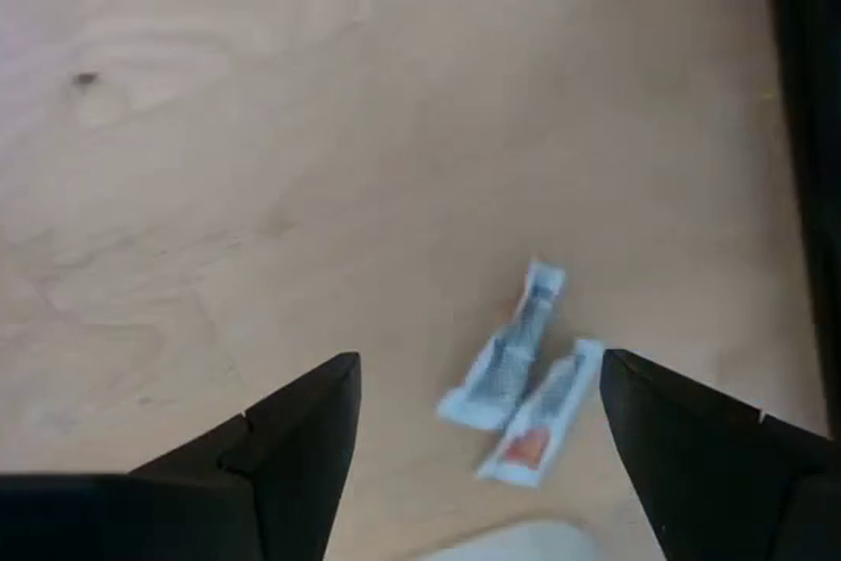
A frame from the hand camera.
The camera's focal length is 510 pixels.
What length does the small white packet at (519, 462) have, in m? Approximately 0.064 metres
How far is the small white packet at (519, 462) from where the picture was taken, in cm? Approximately 19.0 centimetres
